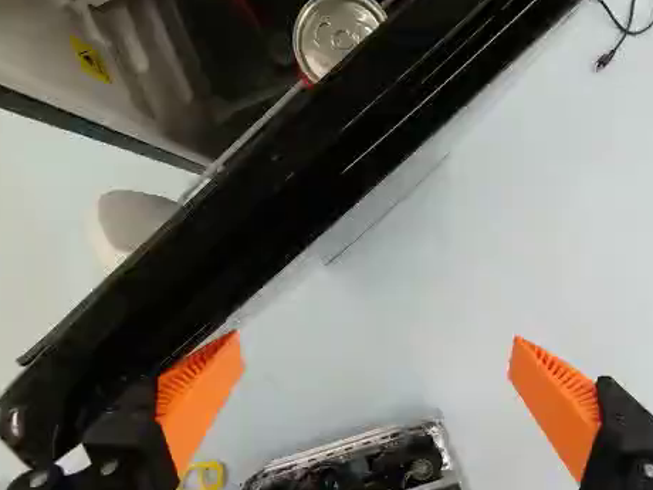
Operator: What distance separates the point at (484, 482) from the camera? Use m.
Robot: Roughly 0.875 m.
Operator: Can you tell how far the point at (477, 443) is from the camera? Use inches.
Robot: Roughly 34.6 in.
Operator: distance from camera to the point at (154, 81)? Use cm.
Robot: Roughly 38.9 cm.
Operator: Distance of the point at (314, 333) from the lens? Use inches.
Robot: Roughly 36.4 in.
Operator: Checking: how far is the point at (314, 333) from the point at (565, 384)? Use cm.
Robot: Roughly 83.2 cm.
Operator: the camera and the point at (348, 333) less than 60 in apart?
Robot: Yes.
